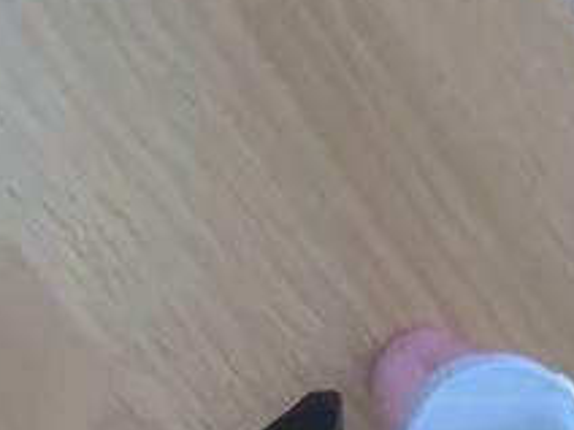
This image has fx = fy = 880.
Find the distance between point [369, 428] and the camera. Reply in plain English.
Along the camera's viewing axis, point [369, 428] is 17.3 cm out.
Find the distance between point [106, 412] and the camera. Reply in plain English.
Along the camera's viewing axis, point [106, 412] is 17.2 cm out.
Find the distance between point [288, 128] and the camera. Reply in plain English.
Along the camera's viewing axis, point [288, 128] is 17.4 cm out.
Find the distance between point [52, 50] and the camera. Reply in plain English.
Along the camera's viewing axis, point [52, 50] is 17.4 cm out.
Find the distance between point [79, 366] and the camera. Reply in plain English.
Along the camera's viewing axis, point [79, 366] is 17.2 cm out.
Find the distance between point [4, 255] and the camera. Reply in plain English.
Along the camera's viewing axis, point [4, 255] is 17.3 cm out.
